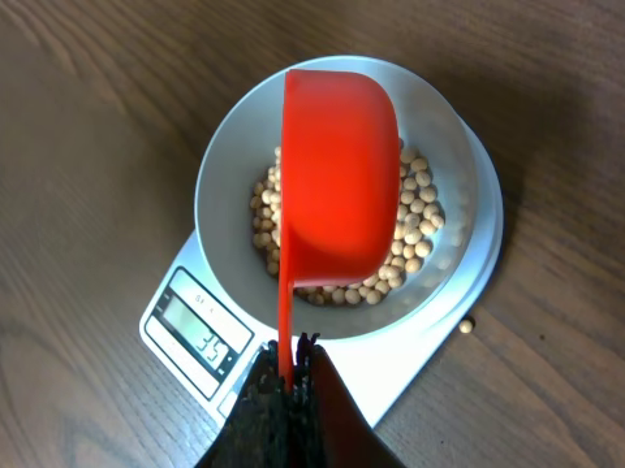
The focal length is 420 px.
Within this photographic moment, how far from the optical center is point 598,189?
0.22m

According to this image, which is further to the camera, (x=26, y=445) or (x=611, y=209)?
(x=26, y=445)

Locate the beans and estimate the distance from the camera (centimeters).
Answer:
(421,207), 19.8 centimeters

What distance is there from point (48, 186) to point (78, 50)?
0.392 feet

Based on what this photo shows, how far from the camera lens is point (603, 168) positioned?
219 mm

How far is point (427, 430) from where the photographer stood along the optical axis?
0.23 metres

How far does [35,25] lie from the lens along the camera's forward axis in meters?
0.36

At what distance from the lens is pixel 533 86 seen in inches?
9.19

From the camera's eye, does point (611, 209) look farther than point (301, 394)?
Yes

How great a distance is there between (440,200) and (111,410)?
265mm

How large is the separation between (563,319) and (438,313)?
6.8 centimetres

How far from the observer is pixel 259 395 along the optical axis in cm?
7.6

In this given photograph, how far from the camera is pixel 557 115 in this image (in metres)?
0.23

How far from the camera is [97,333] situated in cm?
30.3

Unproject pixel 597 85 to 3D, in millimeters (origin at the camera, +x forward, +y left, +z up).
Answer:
(225, -144, 76)

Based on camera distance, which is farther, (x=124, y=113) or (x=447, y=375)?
(x=124, y=113)

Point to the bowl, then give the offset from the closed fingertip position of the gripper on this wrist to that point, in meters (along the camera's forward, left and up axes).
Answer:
(220, 169), offset (0.102, 0.036, 0.065)

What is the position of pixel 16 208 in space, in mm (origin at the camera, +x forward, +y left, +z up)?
(344, 256, 22)

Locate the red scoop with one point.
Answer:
(339,169)

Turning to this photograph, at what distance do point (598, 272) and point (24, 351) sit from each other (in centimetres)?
39.5
